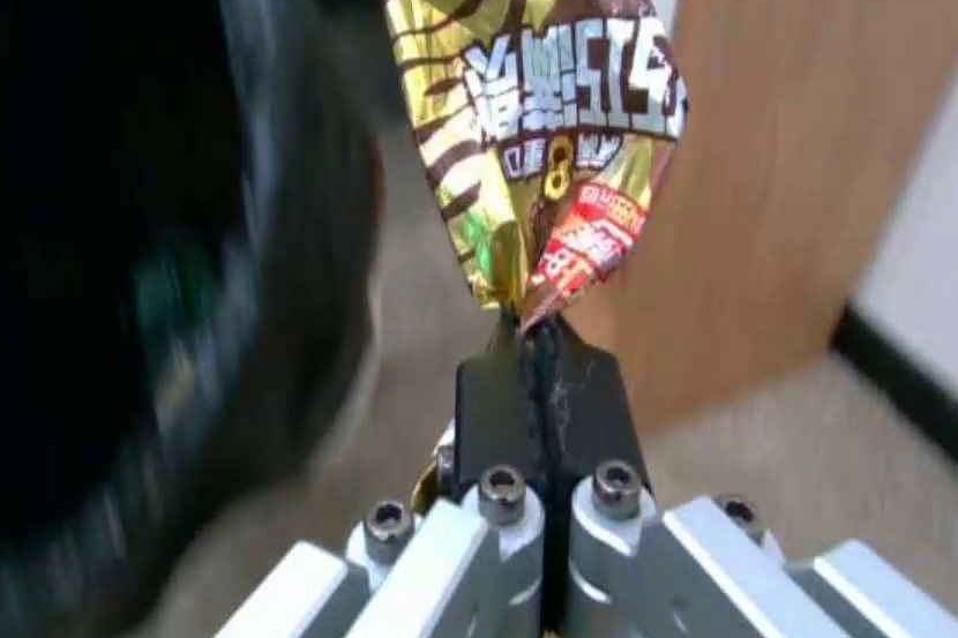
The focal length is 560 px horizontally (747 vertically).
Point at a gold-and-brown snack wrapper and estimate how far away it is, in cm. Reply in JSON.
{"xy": [546, 91], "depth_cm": 12.5}
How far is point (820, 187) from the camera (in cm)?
51.0
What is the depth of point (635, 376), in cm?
52.8
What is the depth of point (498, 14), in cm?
12.5
